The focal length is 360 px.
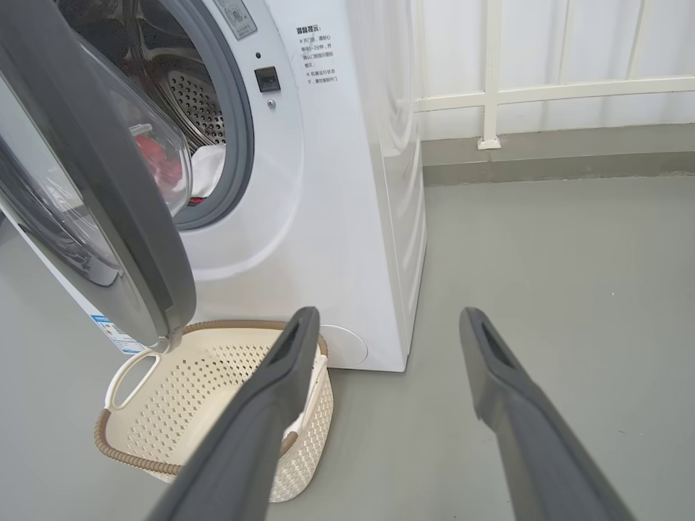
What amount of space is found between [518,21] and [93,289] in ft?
3.616

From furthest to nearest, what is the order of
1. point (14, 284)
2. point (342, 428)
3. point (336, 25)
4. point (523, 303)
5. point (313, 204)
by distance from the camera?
point (14, 284), point (523, 303), point (342, 428), point (313, 204), point (336, 25)

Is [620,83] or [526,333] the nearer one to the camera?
[526,333]

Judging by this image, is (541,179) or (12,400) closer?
(12,400)

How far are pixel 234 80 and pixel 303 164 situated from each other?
0.104 m

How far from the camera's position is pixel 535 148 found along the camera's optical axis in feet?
3.277

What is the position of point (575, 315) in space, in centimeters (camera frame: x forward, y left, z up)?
(60.4, -40.6, -9.8)

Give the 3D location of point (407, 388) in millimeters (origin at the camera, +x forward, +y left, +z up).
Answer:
(561, -94, -205)

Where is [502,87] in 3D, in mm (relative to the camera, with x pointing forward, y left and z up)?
(993, -447, 503)

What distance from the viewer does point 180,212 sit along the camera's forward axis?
50.3cm

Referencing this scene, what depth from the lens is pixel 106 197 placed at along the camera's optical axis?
0.682 ft

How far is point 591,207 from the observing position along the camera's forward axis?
0.839m

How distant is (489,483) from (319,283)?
0.332 metres

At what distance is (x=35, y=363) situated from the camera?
0.808 meters

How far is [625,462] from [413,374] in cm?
29.9

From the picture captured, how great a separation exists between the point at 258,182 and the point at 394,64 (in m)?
0.232

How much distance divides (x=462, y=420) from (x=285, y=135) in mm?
446

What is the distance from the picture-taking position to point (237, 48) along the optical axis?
1.124ft

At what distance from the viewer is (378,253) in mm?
428

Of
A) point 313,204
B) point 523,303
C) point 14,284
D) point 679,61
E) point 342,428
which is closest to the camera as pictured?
point 313,204

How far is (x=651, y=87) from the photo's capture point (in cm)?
86.1

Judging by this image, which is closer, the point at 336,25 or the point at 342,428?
the point at 336,25

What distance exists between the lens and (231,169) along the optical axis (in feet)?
1.397
